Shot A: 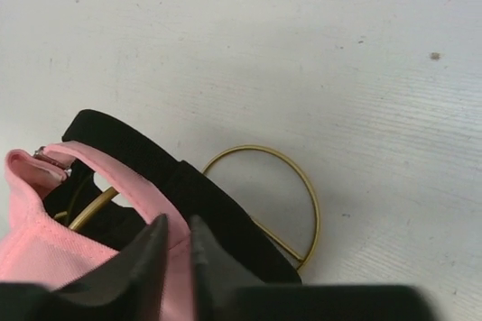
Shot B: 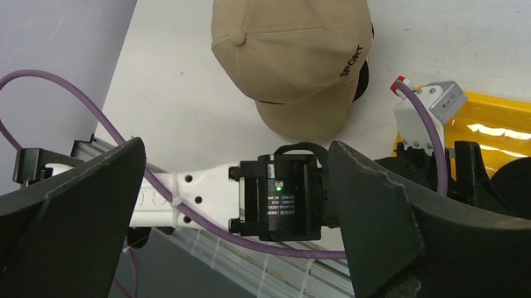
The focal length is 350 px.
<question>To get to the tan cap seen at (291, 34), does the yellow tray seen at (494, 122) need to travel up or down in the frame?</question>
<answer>up</answer>
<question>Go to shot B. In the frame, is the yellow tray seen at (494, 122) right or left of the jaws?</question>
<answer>right</answer>
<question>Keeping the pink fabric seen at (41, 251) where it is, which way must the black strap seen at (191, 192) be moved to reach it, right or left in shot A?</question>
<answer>left</answer>
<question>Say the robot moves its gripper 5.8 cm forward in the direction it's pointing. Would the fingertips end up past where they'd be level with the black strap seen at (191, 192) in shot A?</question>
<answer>yes</answer>
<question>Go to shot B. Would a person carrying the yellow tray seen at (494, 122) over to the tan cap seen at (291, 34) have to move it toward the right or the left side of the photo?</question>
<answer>left</answer>
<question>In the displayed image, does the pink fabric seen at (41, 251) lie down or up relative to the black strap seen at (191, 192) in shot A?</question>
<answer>down</answer>
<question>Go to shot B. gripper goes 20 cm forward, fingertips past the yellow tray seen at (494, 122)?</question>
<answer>yes</answer>
